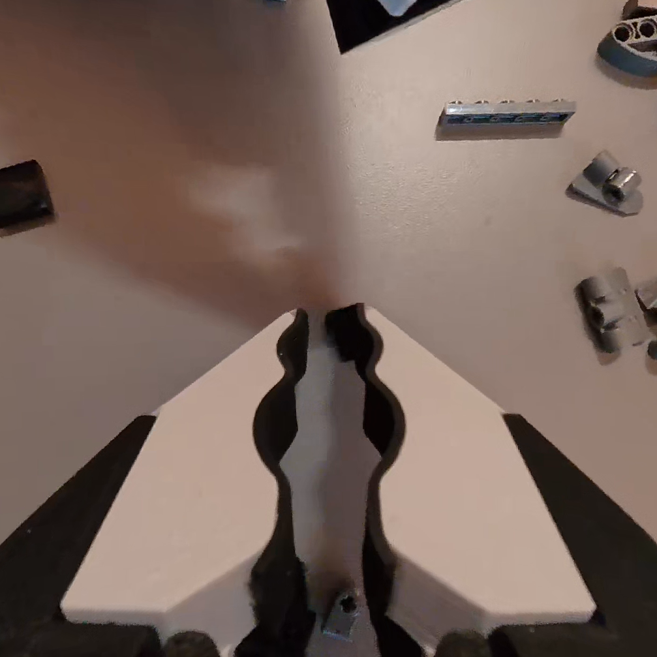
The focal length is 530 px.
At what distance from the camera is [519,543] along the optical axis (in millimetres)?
70

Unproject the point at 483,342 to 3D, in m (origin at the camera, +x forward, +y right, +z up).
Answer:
(0.163, 0.048, -0.005)

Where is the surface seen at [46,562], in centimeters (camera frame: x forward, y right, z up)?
(6.6, -3.7, -3.1)

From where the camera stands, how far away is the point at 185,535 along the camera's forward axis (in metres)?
0.07

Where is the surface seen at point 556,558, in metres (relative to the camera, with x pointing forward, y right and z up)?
(0.067, 0.030, -0.031)

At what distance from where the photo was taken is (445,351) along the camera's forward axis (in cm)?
16.2

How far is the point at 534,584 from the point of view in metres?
0.06

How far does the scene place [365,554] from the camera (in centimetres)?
7.5

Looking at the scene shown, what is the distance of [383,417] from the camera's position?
0.10 m

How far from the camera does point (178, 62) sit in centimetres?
17.0

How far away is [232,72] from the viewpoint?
0.17 m

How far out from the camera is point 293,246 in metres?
0.16
